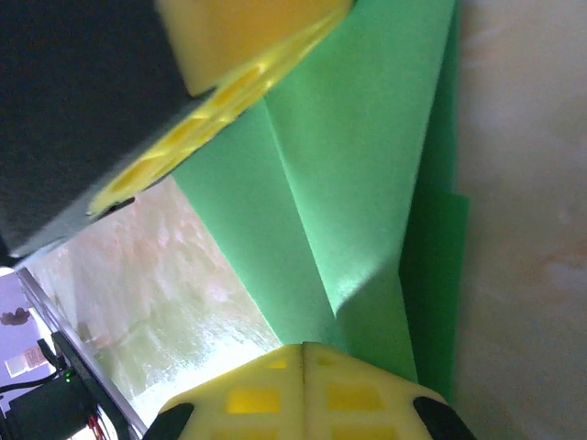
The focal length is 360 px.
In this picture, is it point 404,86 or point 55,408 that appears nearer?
point 404,86

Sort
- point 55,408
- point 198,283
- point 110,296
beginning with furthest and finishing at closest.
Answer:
point 55,408, point 110,296, point 198,283

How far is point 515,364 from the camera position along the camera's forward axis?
6.5 cm

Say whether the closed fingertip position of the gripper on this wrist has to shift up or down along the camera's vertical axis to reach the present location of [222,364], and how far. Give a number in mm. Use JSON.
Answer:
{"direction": "down", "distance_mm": 24}

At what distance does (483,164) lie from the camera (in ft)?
0.195

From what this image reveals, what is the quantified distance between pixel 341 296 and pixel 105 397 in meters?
0.359

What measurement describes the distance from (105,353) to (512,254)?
1.076 ft

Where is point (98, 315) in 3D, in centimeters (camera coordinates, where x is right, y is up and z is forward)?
(-15.6, -7.5, 28.0)

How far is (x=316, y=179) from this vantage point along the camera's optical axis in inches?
3.25

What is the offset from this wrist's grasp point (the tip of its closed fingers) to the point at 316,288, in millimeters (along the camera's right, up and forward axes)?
(4, 18, 3)

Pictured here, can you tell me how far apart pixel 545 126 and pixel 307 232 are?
54 mm

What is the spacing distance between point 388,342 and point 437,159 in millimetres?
42

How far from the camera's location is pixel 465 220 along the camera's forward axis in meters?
0.064

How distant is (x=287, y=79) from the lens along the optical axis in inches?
3.14

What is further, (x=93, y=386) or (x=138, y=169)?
(x=93, y=386)

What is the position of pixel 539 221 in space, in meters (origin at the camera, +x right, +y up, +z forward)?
(0.039, 0.000, 0.056)

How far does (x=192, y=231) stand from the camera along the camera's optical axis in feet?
0.444

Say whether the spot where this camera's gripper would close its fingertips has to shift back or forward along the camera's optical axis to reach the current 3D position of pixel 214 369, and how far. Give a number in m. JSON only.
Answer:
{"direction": "forward", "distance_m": 0.064}

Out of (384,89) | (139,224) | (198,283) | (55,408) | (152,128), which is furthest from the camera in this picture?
(55,408)

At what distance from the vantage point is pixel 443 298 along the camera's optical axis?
2.80 inches

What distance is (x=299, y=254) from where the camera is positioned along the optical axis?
97mm

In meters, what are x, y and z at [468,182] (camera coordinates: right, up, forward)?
(0.030, 0.007, 0.062)

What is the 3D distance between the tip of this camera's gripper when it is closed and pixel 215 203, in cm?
5.4

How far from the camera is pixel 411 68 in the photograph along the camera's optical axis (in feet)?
0.202

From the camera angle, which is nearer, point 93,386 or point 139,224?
point 139,224

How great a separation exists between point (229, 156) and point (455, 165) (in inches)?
2.44

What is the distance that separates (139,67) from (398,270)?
0.059 m
